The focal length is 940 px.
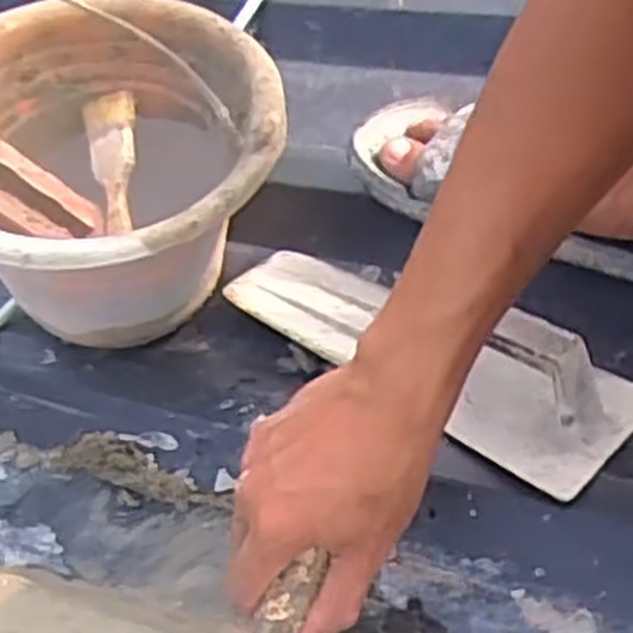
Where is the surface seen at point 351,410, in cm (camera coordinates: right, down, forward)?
(1.6, 4.5, 44.2)

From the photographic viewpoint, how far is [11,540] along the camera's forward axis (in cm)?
61.9

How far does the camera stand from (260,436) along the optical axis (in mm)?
462

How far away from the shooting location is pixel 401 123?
693mm

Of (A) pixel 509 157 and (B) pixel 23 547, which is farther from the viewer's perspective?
(B) pixel 23 547

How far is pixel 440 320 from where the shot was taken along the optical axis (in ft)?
1.393

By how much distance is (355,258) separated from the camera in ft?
2.341

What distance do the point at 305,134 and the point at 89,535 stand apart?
0.395m

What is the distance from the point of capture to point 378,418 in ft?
1.425

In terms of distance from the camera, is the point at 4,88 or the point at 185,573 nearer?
the point at 185,573

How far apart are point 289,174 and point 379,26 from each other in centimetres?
19.7

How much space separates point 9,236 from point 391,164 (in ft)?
0.905

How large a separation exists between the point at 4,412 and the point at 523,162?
435mm

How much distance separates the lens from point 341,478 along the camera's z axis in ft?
1.413

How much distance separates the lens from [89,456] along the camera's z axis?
0.639m

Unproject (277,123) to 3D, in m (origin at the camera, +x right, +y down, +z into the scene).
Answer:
(-0.025, -0.120, 0.593)

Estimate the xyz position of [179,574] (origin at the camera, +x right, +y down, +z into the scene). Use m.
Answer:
(-0.087, 0.164, 0.586)

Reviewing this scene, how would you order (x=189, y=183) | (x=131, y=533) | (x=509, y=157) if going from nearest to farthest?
(x=509, y=157) < (x=131, y=533) < (x=189, y=183)

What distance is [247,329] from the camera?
26.93 inches

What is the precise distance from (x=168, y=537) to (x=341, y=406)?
21.5 centimetres

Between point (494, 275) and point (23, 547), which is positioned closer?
point (494, 275)

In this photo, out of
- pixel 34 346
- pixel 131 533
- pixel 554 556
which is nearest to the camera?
pixel 554 556

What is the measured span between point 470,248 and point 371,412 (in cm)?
8.7
